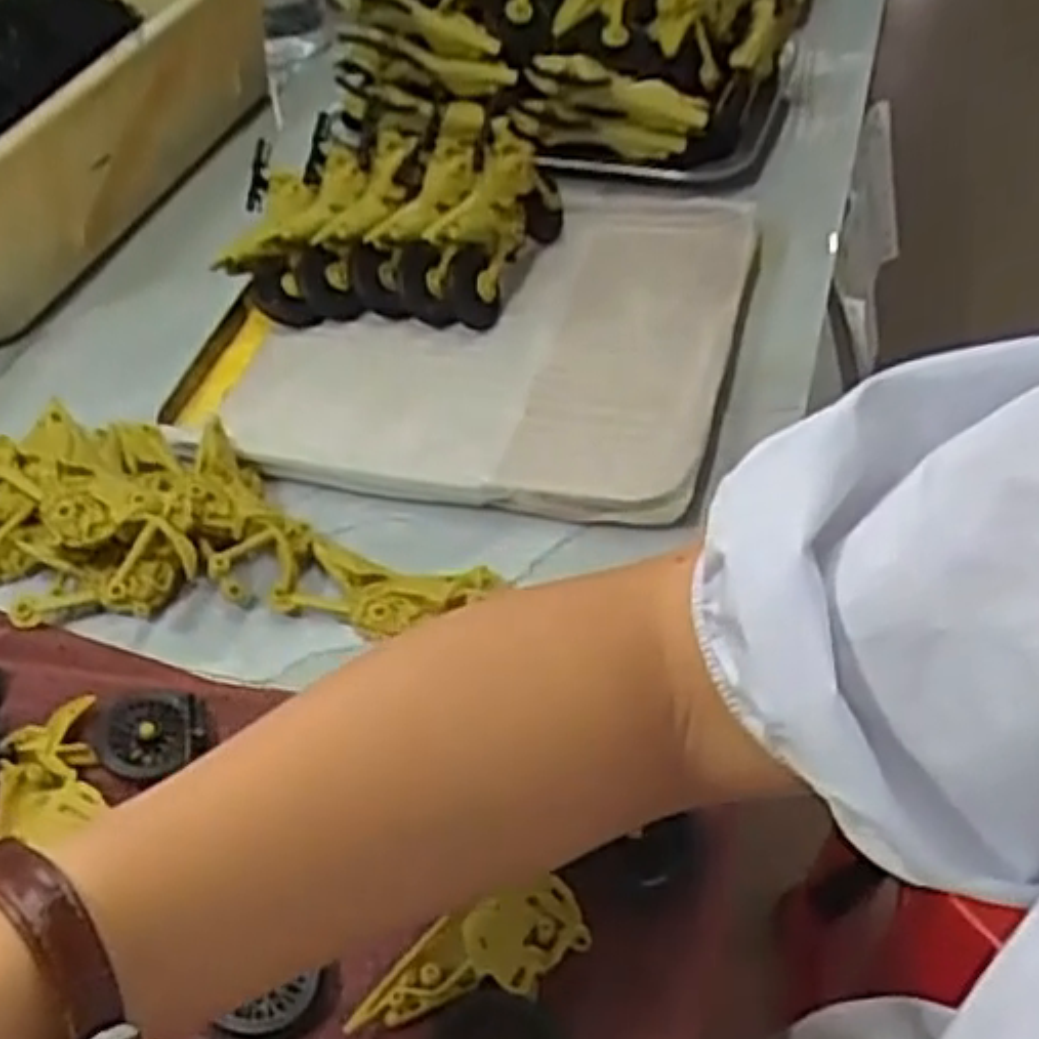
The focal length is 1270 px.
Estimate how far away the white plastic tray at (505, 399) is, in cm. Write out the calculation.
Opposite edges: (268, 327), (723, 381)
True size ≈ 22.2 cm
Size in pixels = √((723 − 268)² + (381 − 327)²) = 458 px
Distance from the camera = focal length × true size / size in pixels = 1270 × 22.2 / 458 = 61.6 cm
